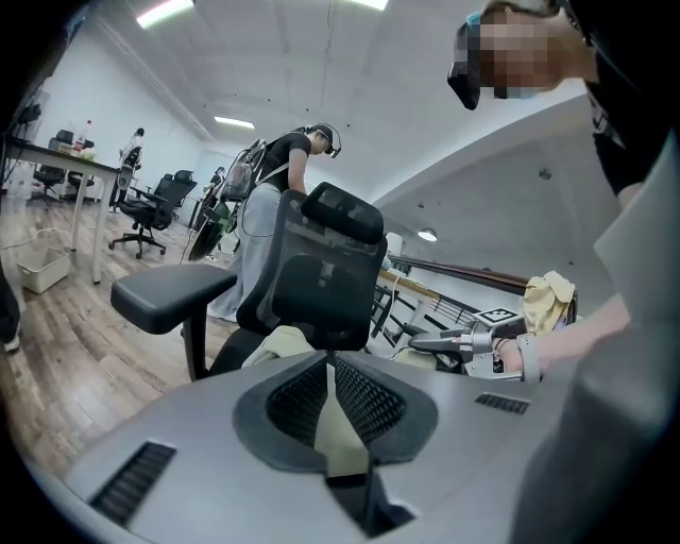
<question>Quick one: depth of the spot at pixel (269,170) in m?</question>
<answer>It's about 0.82 m away.</answer>
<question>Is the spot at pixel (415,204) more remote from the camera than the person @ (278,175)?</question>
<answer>yes</answer>
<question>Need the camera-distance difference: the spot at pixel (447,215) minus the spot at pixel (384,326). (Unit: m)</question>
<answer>2.25 m farther.</answer>
